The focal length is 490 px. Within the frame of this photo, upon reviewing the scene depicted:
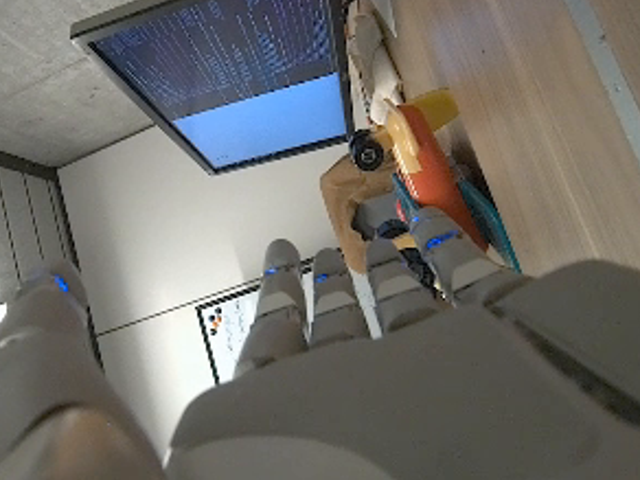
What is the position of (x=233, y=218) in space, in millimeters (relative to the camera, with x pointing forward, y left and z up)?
(2309, 431, 99)

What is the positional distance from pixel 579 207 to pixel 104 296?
7.693 feet

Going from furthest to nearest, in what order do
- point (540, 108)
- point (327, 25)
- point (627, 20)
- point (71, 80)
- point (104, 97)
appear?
point (104, 97) > point (71, 80) > point (327, 25) > point (540, 108) > point (627, 20)

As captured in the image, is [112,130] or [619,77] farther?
[112,130]

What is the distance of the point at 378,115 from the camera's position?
107.3 cm

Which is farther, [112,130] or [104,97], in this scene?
[112,130]

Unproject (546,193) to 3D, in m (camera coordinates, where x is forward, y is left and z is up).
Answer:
(0.408, -0.163, 0.033)

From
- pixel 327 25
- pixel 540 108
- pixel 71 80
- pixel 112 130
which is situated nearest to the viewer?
pixel 540 108

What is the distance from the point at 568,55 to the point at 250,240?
2034 millimetres

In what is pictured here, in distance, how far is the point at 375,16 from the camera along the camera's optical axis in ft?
3.329

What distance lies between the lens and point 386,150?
2.187 feet

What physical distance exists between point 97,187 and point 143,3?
2.010 meters

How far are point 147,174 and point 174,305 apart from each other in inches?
25.10

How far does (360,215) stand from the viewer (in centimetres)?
183.6

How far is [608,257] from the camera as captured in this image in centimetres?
35.3

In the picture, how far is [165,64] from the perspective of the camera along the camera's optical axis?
0.726 m

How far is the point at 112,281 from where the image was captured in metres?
2.321

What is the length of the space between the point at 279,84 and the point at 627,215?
0.656 meters

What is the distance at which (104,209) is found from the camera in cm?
236.6

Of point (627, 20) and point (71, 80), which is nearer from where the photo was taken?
point (627, 20)

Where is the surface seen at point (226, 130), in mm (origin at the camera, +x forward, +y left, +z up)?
(1005, 202, 215)

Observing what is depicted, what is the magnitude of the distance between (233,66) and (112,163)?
1871 mm

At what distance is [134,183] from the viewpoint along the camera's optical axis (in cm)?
236.7
